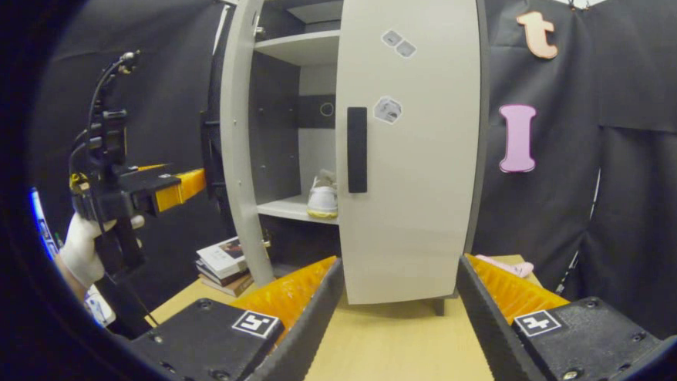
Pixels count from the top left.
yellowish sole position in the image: (321, 214)
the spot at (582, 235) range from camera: 75.7 cm.
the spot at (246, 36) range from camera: 42.5 cm.
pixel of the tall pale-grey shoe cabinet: (368, 112)
